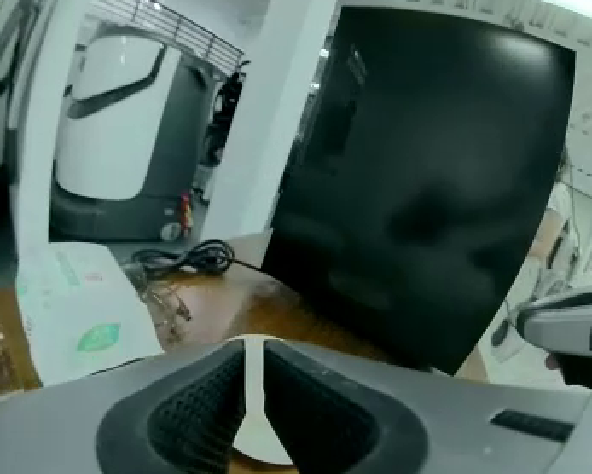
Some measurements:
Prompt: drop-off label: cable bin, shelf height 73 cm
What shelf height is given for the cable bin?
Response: 73 cm

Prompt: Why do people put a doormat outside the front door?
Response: So people can wipe dirt off their shoes before coming in.

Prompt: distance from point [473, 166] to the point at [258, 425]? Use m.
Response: My estimate is 0.423 m.

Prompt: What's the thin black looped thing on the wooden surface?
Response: A coiled cable

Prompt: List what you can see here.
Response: Black panel, coiled cable, white packaging, gripper, large white-and-grey machine

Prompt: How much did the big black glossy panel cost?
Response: I can't tell its price from a photo.

